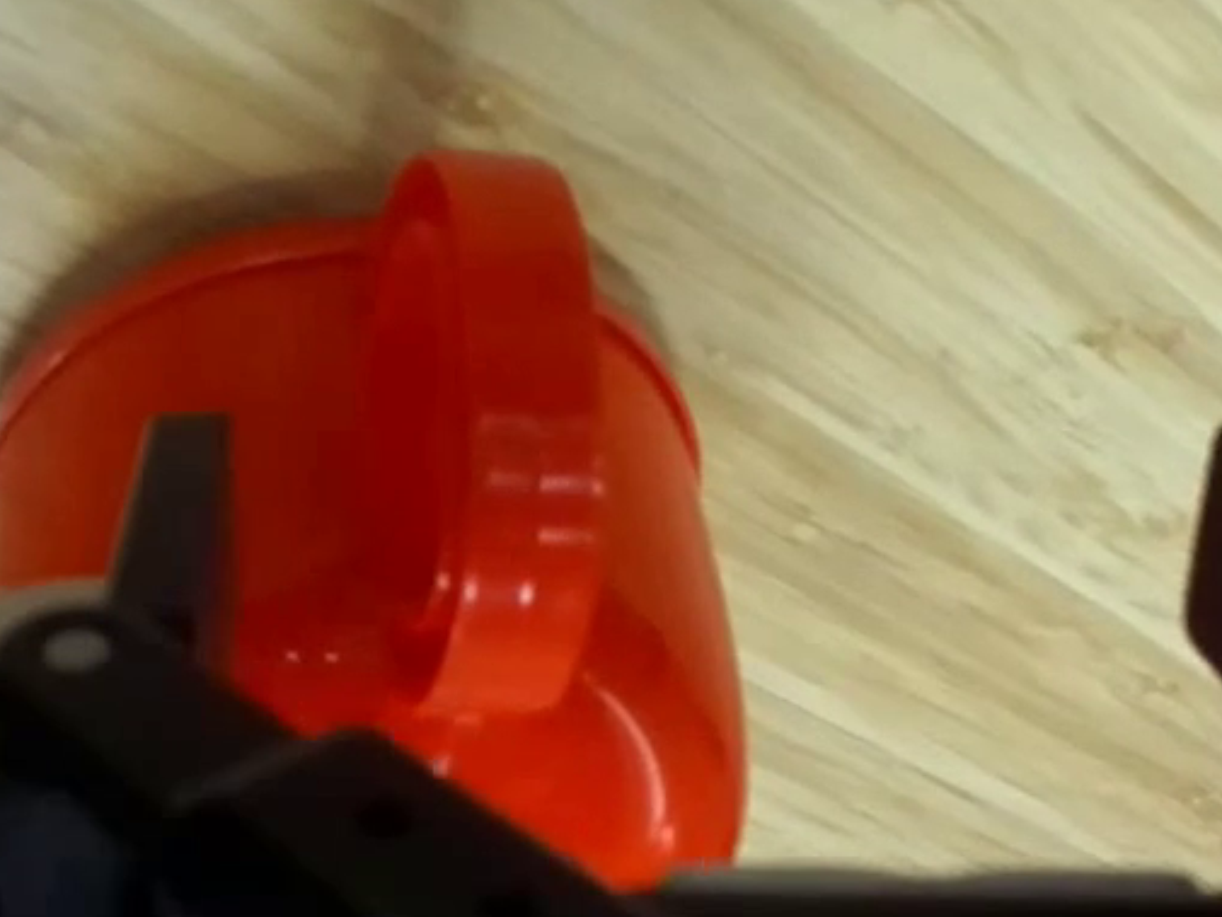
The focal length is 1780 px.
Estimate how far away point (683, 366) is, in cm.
27.6
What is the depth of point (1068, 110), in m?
0.249
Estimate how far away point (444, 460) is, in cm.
18.1
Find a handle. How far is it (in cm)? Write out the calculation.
Pixel: (485, 308)
Edges: (473, 152), (491, 713)
Apparent span = sqrt((491 - 473)^2 + (713 - 152)^2) = 561 px
Real span: about 6.0 cm
Depth = focal length * real span / apparent span = 1780 * 6.0 / 561 = 19.0 cm
